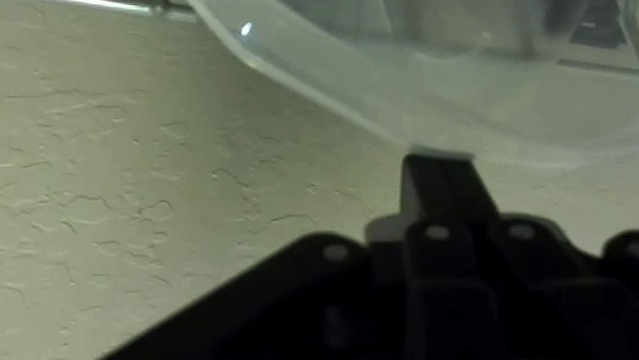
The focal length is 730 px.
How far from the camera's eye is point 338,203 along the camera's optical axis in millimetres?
347

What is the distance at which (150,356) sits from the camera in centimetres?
9.7

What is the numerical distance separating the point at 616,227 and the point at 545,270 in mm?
301

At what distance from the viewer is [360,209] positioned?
13.69 inches

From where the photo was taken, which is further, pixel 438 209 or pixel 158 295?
pixel 158 295

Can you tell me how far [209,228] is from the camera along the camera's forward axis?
32.4 cm

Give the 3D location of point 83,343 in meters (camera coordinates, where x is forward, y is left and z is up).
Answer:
(0.283, 0.091, -0.063)

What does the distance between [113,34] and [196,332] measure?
0.30 m

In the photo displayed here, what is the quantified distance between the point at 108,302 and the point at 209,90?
0.12 metres

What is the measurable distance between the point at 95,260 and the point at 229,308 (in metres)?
0.21

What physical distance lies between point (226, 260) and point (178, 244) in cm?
2.2

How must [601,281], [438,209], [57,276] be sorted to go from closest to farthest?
[601,281] < [438,209] < [57,276]

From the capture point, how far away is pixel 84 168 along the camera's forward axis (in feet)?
1.06

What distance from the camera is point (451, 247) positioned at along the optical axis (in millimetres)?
125

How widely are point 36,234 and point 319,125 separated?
0.14m

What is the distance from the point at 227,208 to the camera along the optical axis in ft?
1.08

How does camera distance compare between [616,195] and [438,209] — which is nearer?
[438,209]

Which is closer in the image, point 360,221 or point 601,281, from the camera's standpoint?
point 601,281

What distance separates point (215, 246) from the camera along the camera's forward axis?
319 mm

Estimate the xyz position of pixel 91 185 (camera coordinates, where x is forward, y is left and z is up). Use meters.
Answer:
(0.321, 0.100, -0.002)

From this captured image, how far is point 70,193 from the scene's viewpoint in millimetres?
316

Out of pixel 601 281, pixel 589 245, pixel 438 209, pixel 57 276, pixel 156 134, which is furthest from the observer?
pixel 589 245

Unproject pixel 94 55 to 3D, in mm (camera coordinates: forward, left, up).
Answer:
(360, 112, 62)
